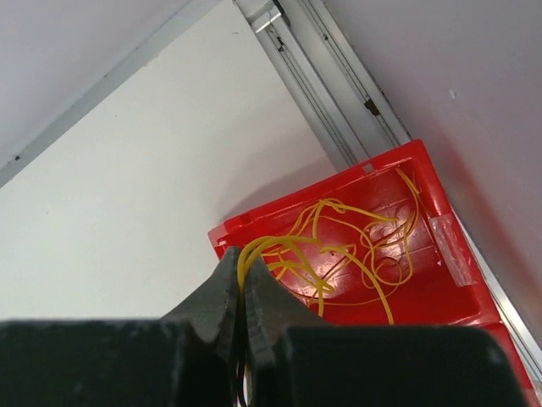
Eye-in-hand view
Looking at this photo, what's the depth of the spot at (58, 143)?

396 mm

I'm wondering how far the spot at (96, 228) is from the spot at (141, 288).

85 mm

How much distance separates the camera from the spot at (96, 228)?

390 mm

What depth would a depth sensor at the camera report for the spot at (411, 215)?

297 mm

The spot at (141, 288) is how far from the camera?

380 mm

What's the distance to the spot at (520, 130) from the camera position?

143 mm

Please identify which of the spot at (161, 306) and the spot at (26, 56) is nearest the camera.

the spot at (26, 56)

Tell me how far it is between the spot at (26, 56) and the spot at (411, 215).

346 mm

